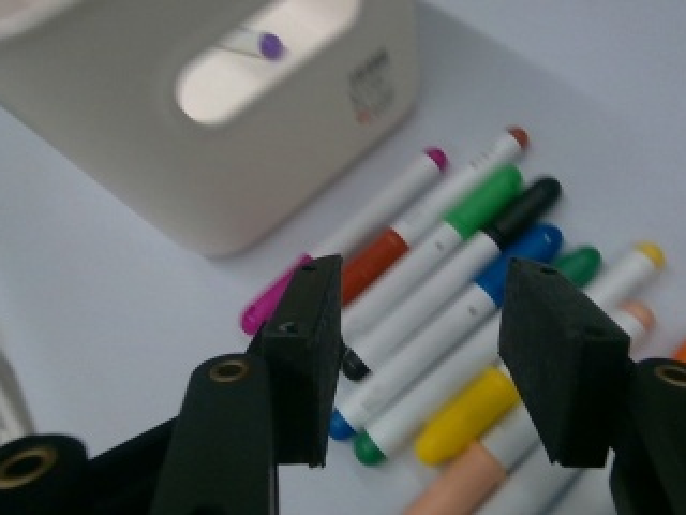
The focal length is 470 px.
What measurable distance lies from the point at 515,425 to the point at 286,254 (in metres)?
0.141

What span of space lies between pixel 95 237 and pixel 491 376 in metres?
0.244

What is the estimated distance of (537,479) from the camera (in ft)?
0.552

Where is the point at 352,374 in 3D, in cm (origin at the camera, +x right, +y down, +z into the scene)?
(0.5, 5.2, 20.6)

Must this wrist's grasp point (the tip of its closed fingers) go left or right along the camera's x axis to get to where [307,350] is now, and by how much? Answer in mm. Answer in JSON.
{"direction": "left", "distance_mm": 23}

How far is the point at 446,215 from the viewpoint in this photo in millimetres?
226

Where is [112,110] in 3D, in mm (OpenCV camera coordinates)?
(-75, -48, 157)

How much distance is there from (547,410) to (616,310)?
140mm

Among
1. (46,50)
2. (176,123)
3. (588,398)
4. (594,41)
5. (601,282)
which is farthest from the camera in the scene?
(594,41)

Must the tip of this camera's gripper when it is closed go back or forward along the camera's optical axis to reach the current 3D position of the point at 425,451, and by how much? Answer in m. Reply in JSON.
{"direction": "forward", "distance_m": 0.071}

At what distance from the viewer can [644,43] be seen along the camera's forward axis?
0.849ft

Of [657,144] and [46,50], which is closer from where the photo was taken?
[46,50]

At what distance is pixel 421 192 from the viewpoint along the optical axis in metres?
0.245

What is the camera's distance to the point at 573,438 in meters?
0.070

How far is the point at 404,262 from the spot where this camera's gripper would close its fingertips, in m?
0.110

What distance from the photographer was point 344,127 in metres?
0.233

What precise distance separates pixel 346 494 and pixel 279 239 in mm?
132

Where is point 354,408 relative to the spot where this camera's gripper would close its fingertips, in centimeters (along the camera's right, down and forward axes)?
(-1.2, 5.7, 8.5)

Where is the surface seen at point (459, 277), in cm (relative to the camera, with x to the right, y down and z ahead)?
(5.4, 0.9, 21.1)

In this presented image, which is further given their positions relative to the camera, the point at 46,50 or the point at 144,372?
the point at 144,372

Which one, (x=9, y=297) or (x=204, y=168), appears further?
(x=9, y=297)

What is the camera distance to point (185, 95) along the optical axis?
1.071 feet

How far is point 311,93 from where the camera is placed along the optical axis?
205 millimetres

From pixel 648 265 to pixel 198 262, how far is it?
22.5 cm

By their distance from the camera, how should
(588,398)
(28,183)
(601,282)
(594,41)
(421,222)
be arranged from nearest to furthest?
1. (588,398)
2. (601,282)
3. (421,222)
4. (594,41)
5. (28,183)

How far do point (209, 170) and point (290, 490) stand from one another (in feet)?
0.460

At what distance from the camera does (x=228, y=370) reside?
72mm
